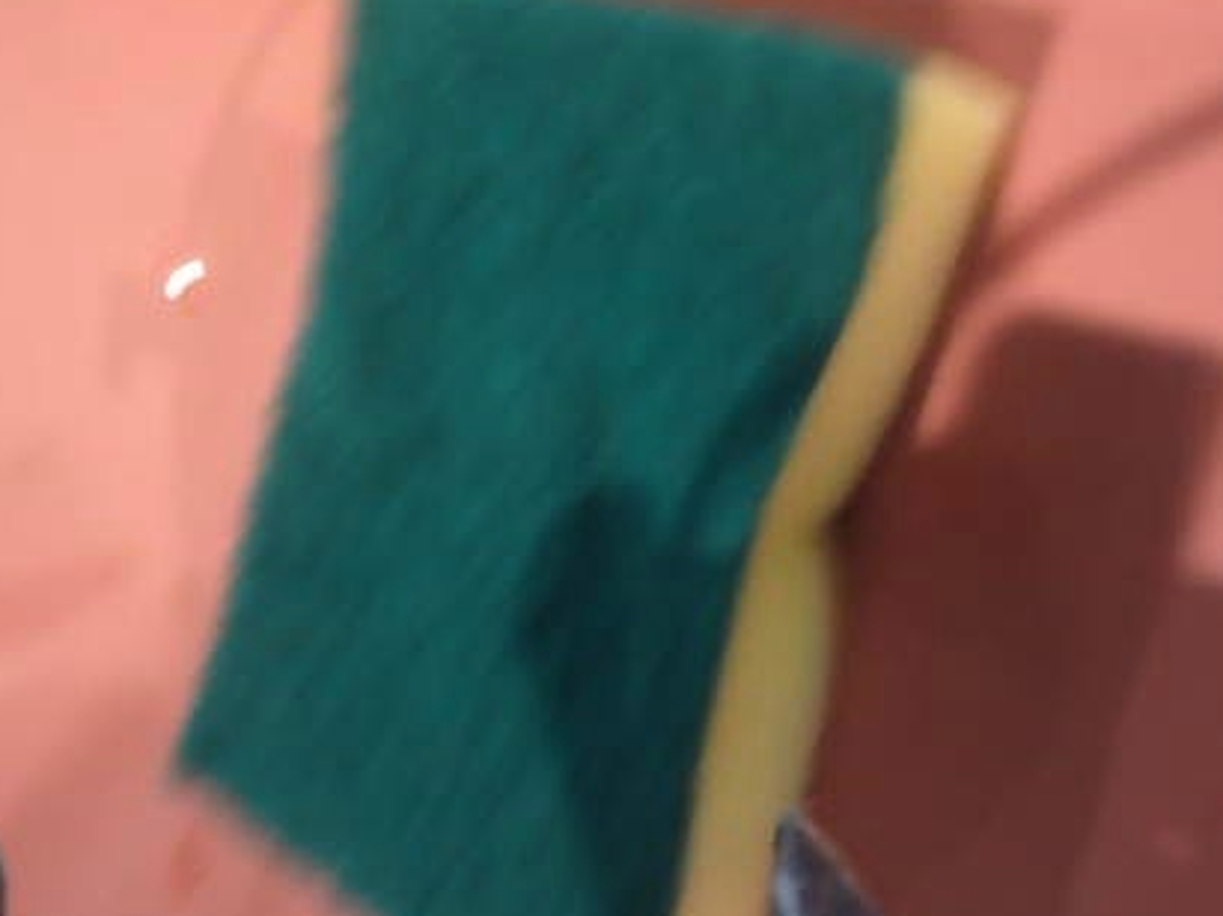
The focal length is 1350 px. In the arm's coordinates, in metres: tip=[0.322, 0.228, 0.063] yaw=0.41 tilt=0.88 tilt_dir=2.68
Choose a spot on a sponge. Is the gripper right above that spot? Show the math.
Sponge: at (513, 688)
Going straight down, the gripper lands at: (695, 741)
Gap right in the picture ≈ -0.021 m
Gap up in the picture ≈ 0.002 m
Picture right, in the arm's axes = (cos(yaw), sin(yaw)) = (cos(0.41), sin(0.41)) = (0.917, 0.399)
Picture up, in the arm's axes = (-sin(yaw), cos(yaw)) = (-0.399, 0.917)
Move = gap right × picture right + gap up × picture up = -0.021 × (0.917, 0.399) + 0.002 × (-0.399, 0.917) = (-0.020, -0.007) m
Goal = tip + move = (0.322, 0.228) + (-0.020, -0.007) = (0.302, 0.221) m
Length of the move = √((-0.020)² + (-0.007)²) = 0.021 m
Lined up (within 0.02 m)? 0.021 ≥ 0.02, so no
